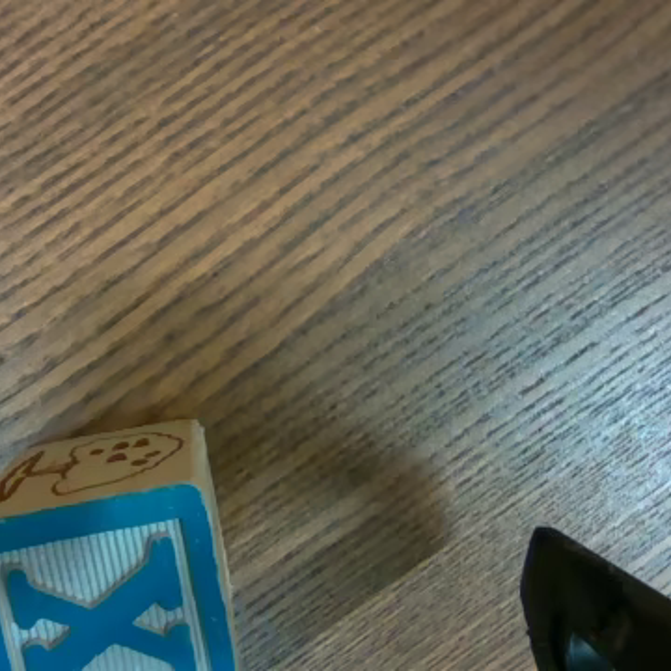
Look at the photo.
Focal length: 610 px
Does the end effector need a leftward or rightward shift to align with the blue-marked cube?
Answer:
left
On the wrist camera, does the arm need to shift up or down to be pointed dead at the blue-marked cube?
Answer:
up
